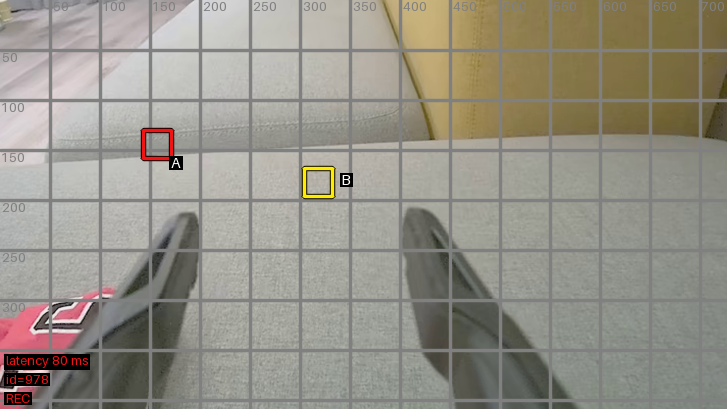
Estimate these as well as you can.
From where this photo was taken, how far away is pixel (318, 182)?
43.8 cm

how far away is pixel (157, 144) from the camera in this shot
65.9 cm

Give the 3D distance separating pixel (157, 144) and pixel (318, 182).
33.5 cm

